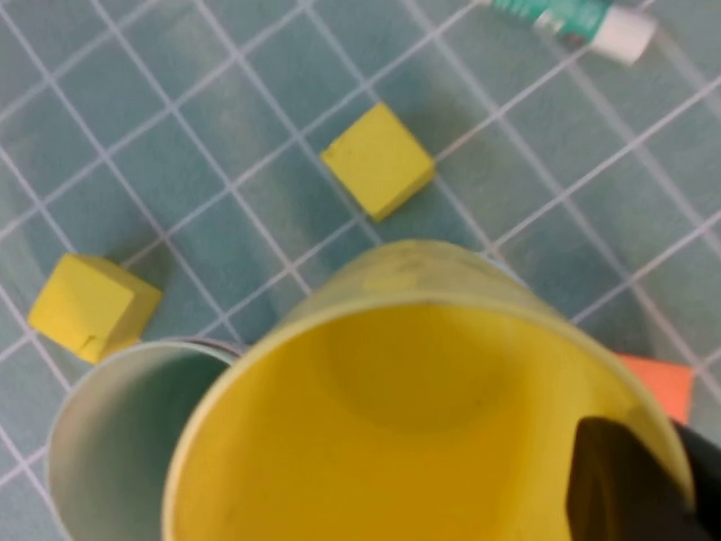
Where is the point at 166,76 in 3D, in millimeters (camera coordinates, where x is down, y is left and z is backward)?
(-97, 88, -326)

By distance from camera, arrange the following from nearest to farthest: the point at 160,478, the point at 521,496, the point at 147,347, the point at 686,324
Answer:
the point at 521,496
the point at 147,347
the point at 160,478
the point at 686,324

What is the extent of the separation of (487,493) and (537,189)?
0.19m

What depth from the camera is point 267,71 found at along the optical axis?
1.059ft

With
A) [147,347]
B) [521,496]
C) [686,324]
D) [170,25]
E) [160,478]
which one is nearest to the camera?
[521,496]

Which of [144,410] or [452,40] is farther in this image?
[452,40]

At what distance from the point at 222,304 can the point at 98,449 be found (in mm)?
97

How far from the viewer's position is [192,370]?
28.7 centimetres

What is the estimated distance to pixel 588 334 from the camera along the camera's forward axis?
0.30 m

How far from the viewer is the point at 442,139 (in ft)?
1.03

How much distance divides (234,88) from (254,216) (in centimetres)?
6.2

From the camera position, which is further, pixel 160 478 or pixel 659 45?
pixel 659 45

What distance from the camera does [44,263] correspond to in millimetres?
325

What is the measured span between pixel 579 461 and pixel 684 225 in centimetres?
22.9

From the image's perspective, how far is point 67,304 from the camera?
0.941 ft

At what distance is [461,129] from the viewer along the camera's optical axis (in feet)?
1.03

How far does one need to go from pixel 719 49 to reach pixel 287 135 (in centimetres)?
19.9

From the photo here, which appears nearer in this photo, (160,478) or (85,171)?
(160,478)

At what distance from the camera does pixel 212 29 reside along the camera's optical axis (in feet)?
1.07

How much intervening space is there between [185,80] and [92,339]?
129mm

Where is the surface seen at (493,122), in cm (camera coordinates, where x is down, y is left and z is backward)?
(-7.2, -6.5, -31.3)

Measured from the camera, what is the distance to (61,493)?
220mm

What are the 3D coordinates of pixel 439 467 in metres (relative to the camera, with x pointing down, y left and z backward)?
(0.046, -0.021, -0.165)
